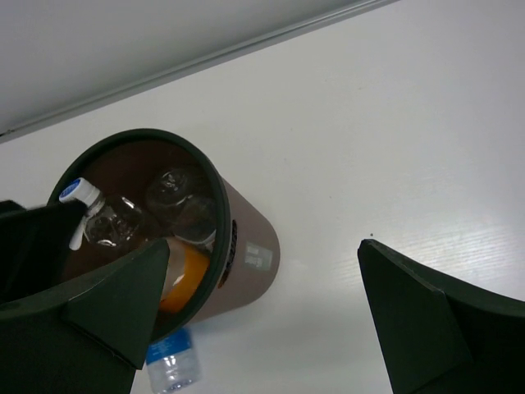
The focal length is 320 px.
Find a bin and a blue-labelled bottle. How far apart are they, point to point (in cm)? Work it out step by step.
Bin: at (250, 247), depth ≈ 33.2 cm
Blue-labelled bottle: at (171, 361), depth ≈ 46.1 cm
Difference across the image ≈ 22.0 cm
Depth difference = 46.1 - 33.2 = 12.9 cm
Distance = sqrt(difference across the image^2 + depth difference^2) = sqrt(22.0^2 + 12.9^2) = 25.5 cm
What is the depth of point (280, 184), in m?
0.513
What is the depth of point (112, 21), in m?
0.560
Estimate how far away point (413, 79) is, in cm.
49.2
